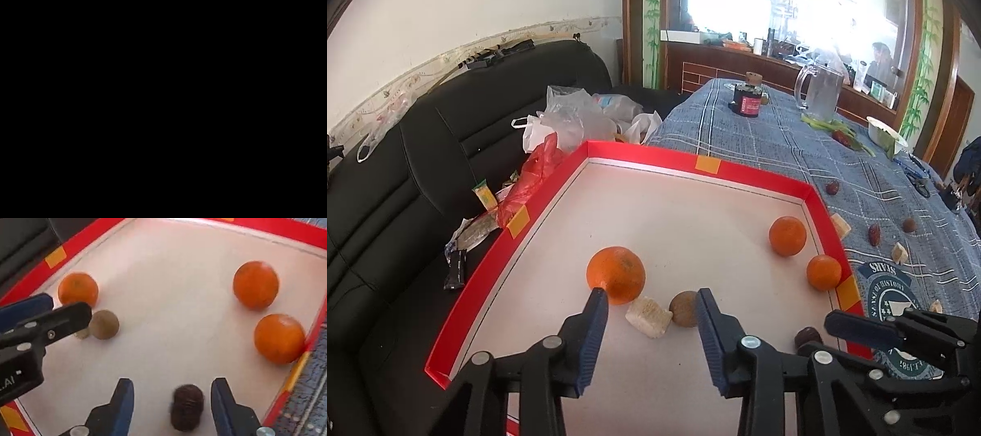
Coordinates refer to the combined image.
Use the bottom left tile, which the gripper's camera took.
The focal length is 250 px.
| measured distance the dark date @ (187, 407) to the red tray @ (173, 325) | 3 inches |
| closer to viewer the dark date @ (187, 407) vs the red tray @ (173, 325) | The dark date |
